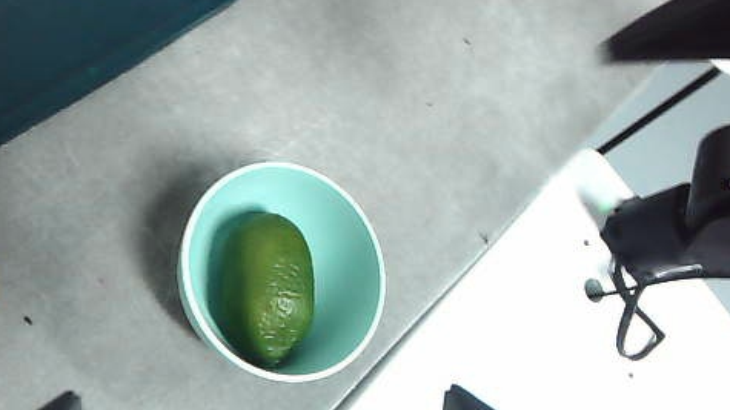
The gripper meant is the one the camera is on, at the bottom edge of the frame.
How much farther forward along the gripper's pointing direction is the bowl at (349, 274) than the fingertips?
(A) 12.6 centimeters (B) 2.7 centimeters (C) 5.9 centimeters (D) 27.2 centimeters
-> (D)
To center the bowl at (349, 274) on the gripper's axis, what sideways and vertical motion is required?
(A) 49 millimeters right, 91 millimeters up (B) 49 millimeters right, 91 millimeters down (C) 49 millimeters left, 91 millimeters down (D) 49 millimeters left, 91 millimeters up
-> (B)
